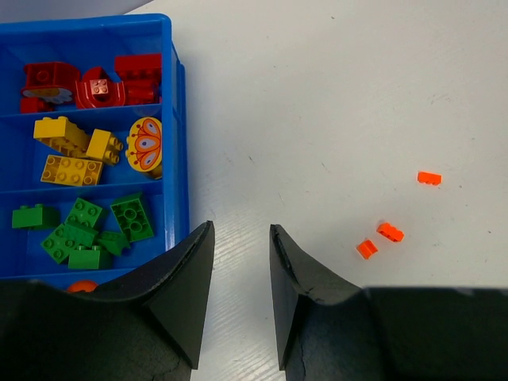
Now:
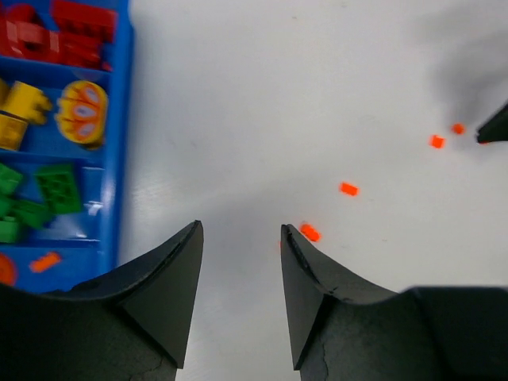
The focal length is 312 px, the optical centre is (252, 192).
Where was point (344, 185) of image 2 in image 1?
[422, 174]
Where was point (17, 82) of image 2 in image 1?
[94, 131]
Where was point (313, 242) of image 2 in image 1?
[397, 243]
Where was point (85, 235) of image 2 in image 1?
hidden
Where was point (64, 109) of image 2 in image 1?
[130, 144]
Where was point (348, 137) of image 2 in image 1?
[417, 122]
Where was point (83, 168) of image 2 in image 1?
[152, 196]
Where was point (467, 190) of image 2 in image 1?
out of view
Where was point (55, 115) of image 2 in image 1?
[125, 152]
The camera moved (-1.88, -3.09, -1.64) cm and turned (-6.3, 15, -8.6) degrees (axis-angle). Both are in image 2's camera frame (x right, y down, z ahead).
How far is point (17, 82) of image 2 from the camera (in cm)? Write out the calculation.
Same point in image 1: (94, 131)
Lens distortion: small
With the camera's turn undone = (94, 131) rotated by (6.3, -15, 8.6) degrees = (-19, 43)
Parallax in y = 43 - 82 = -39 px
Pixels from centre = 43 - 192 = -149 px
Depth = (focal length × move down - pixels from centre × move ahead) / parallax = (312 × (-3.09) - (-149) × (-1.64)) / (-39) = (-964.08 - 244.36) / (-39) = -1208.44 / (-39) = 31.0 cm
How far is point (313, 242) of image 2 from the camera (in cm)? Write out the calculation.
Same point in image 1: (397, 243)
Lens distortion: small
With the camera's turn undone = (397, 243) rotated by (6.3, -15, 8.6) degrees = (300, 219)
Parallax in y = 219 - 242 = -23 px
Pixels from centre = 219 - 192 = 27 px
Depth = (focal length × move down - pixels from centre × move ahead) / parallax = (312 × (-3.09) - 27 × (-1.64)) / (-23) = (-964.08 - (-44.28)) / (-23) = -919.8 / (-23) = 40.0 cm
